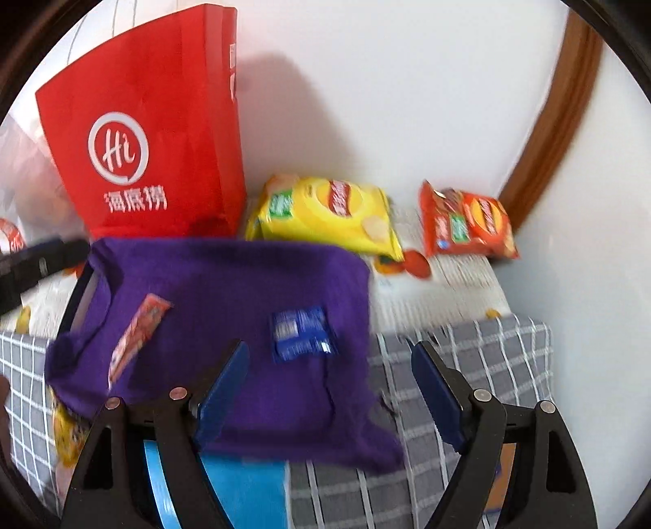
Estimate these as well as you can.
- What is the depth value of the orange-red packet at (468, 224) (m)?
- 0.329 m
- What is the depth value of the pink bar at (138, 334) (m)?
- 0.185 m
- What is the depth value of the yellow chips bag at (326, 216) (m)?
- 0.286 m
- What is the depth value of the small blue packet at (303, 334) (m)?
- 0.218 m
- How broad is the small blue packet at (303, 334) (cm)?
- 5.2 cm
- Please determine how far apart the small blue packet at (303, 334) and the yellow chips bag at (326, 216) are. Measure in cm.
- 14.0 cm
